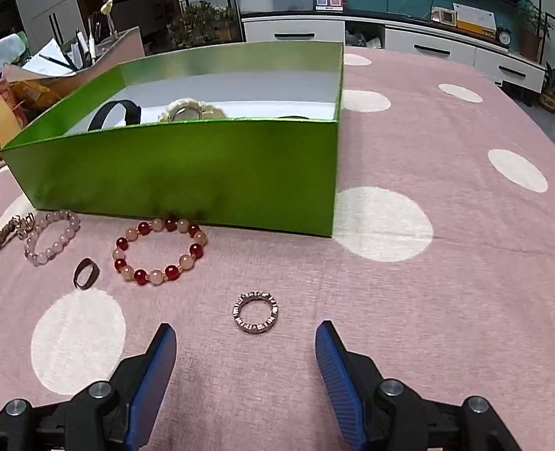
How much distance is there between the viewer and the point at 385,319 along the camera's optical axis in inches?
5.55

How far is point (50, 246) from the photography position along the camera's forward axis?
7.65 inches

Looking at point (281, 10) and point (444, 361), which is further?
point (281, 10)

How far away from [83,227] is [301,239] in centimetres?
16.5

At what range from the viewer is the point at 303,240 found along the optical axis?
7.13 inches

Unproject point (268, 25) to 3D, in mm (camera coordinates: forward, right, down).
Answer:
(1555, -21, -1188)

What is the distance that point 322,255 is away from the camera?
0.172 metres

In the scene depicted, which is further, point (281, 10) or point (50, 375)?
point (281, 10)

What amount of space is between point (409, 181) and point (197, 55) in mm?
257

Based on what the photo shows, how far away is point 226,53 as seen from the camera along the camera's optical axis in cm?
29.6

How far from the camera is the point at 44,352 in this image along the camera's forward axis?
130mm

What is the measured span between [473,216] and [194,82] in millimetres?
314

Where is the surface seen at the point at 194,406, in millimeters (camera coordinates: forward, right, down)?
(115, -35, 79)

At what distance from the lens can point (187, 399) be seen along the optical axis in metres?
0.117

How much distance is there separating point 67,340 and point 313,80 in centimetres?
31.7

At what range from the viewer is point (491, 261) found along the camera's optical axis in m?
0.160

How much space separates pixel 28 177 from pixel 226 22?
1931 millimetres

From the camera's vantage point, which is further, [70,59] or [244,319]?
[70,59]

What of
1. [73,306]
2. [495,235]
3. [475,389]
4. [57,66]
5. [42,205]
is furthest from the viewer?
[57,66]

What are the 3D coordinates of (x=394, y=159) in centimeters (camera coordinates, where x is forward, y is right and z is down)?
(23.8, 9.6, -5.5)

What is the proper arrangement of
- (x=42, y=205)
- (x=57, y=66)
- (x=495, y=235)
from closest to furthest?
1. (x=495, y=235)
2. (x=42, y=205)
3. (x=57, y=66)

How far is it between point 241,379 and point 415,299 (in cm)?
9.6

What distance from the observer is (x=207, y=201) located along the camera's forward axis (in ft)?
0.590
